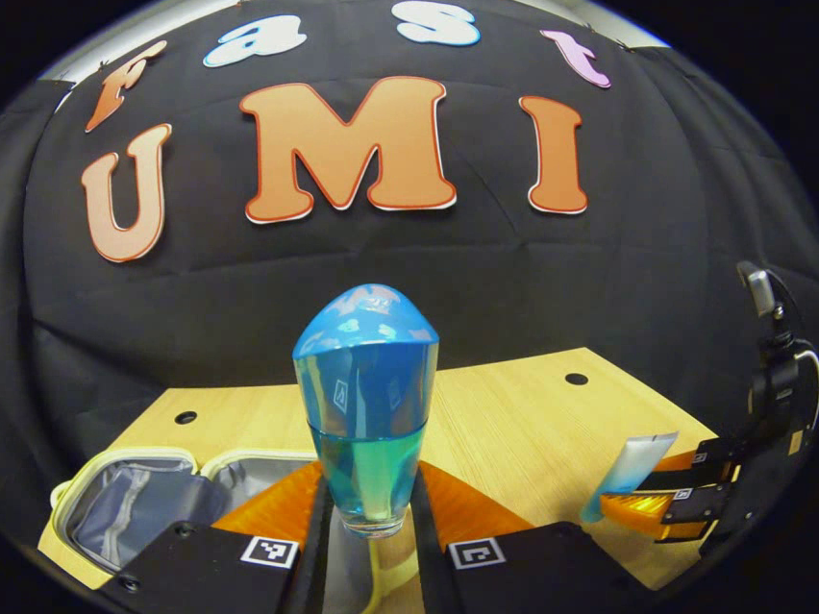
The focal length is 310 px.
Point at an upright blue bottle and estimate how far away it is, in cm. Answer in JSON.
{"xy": [365, 408], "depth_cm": 8.4}
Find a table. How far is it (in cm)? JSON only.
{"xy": [529, 408], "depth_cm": 50.1}
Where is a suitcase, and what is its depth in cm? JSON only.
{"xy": [144, 500], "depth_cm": 28.5}
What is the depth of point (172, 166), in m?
0.421
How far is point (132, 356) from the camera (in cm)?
59.2
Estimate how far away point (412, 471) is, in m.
0.107
